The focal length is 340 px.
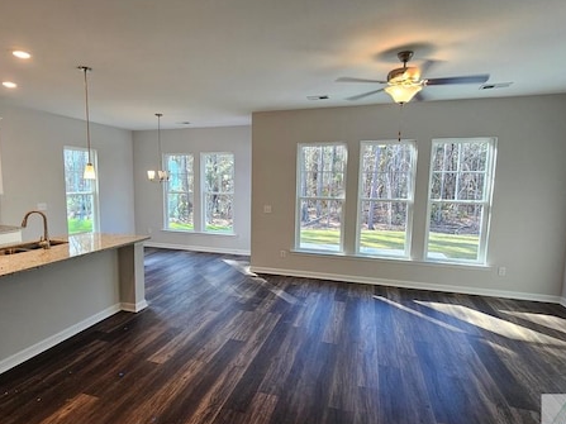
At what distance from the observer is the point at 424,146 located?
497cm

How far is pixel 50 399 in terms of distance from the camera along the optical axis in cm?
227

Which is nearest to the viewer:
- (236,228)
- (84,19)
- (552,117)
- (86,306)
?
(84,19)

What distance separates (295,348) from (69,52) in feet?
10.9

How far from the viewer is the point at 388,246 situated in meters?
5.35

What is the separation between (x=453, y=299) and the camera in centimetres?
476

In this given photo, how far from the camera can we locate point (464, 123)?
4819 millimetres

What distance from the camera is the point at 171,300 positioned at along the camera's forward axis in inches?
169

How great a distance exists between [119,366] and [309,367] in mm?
1623

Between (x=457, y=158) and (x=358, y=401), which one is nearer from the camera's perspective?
(x=358, y=401)

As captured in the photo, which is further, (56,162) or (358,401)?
(56,162)

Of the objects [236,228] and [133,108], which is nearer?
[133,108]

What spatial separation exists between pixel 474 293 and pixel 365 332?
2.29 meters

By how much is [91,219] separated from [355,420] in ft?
20.1

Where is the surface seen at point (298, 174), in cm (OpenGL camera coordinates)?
(22, 60, -543)

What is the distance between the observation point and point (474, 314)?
4.24 meters

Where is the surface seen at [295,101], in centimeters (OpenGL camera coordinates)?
(15, 154, -477)

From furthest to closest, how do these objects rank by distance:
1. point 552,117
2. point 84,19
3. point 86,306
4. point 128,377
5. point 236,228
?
1. point 236,228
2. point 552,117
3. point 86,306
4. point 128,377
5. point 84,19

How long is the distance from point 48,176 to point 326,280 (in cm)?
487

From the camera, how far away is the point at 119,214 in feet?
23.3

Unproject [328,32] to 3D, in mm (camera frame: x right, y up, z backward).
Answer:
(319, 1309, -2511)

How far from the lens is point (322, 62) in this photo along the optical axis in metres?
3.15

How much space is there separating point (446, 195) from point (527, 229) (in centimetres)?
107
